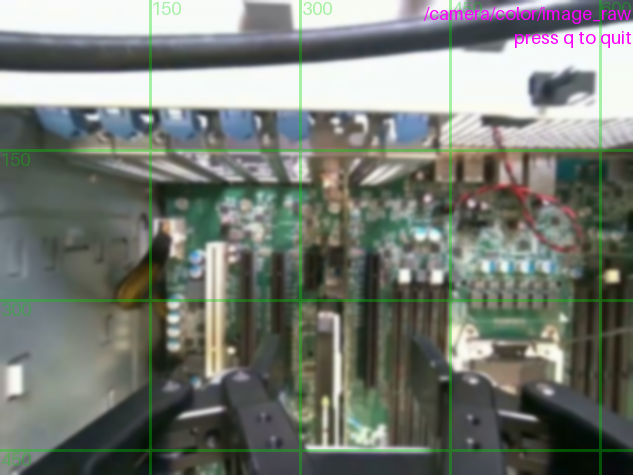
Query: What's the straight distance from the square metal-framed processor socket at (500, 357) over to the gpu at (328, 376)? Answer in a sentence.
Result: I get 14.3 cm.
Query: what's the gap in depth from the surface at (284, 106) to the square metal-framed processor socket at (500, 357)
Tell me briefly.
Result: Looks like 15.6 cm.
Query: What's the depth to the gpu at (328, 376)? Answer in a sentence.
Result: It's roughly 18.4 cm from the lens.
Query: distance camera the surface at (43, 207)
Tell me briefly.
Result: Somewhere near 14.8 cm.
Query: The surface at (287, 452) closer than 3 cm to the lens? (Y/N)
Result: N
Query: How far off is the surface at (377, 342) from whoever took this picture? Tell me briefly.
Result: Somewhere near 25.6 cm.
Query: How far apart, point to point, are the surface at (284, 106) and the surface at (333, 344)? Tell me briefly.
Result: ~11.7 cm
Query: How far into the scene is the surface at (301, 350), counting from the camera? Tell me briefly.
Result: 26.1 cm or so.
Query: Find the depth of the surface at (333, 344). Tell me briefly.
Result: Approximately 18.4 cm.
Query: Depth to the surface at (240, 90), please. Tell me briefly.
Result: Maybe 10.4 cm.
